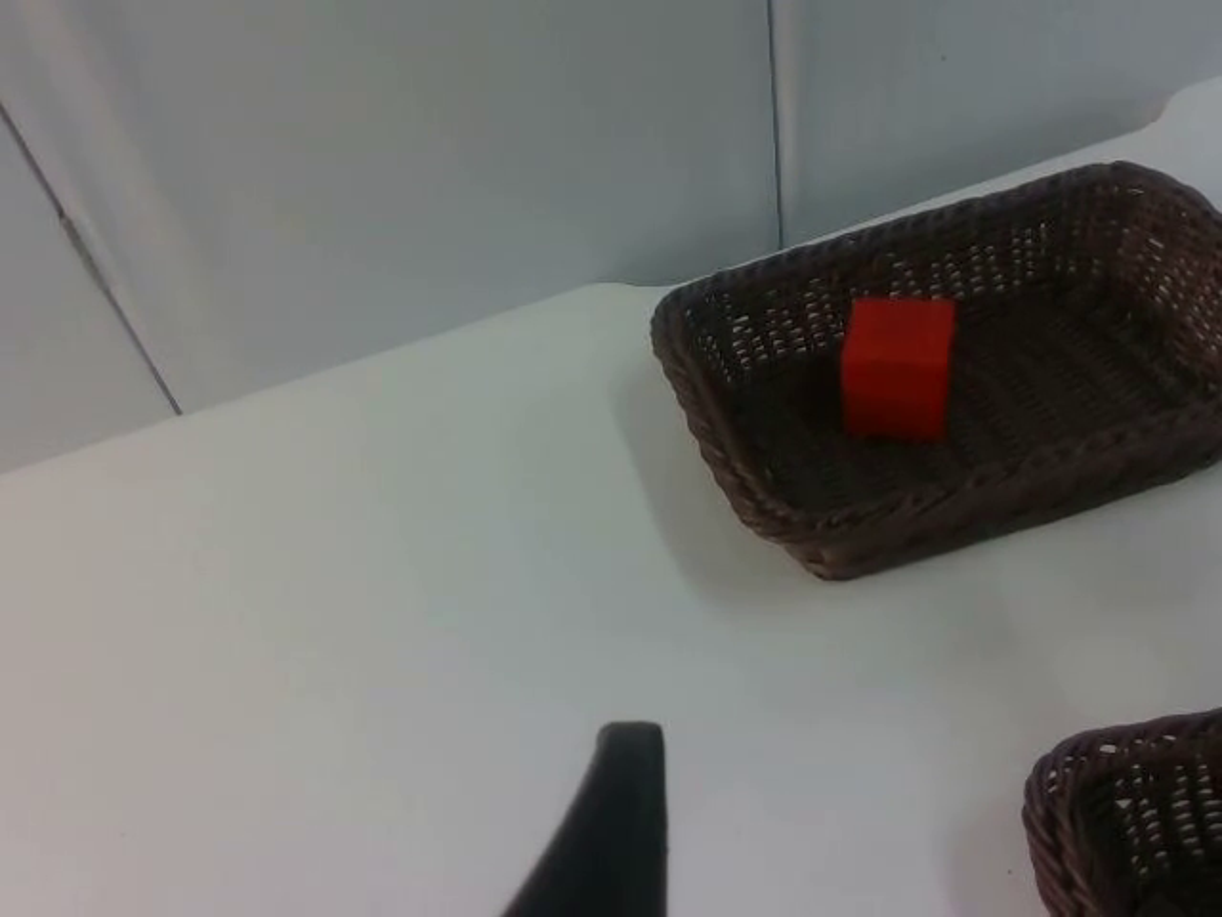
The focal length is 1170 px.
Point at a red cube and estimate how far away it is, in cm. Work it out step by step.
Pixel: (898, 367)
Endpoints: (889, 436), (901, 299)
Apparent size = sqrt((901 - 889)**2 + (436 - 299)**2) = 138 px
True size ~ 6.8 cm
Distance from the camera = focal length * true size / apparent size = 1170 * 6.8 / 138 = 57.7 cm
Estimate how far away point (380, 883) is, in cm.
48.7
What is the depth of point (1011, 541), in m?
0.561
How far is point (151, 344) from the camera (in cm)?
67.2
